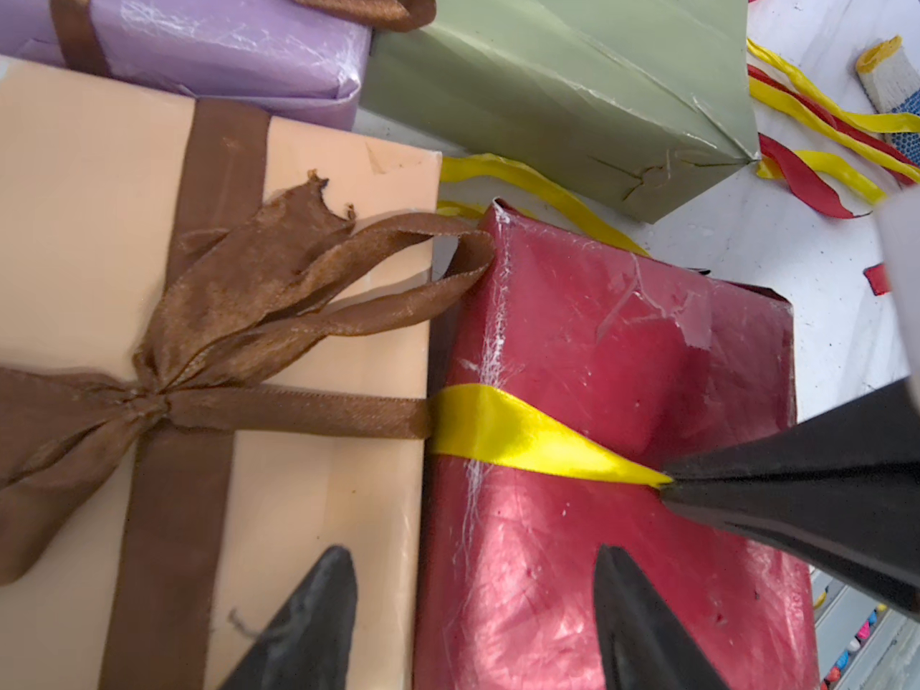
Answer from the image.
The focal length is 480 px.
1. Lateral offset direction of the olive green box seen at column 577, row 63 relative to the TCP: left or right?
The answer is right.
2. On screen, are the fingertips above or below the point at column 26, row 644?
In the picture, the fingertips are above the point at column 26, row 644.
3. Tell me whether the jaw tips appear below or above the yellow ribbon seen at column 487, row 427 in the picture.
In the picture, the jaw tips are below the yellow ribbon seen at column 487, row 427.
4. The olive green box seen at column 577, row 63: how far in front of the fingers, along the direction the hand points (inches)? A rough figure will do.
6 in in the pointing direction.
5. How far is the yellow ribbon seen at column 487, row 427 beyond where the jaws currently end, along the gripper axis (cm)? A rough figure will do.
4 cm ahead.
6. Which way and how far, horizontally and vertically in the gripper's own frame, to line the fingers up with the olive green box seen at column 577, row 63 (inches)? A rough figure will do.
It's 1 in to the right and 3 in up.
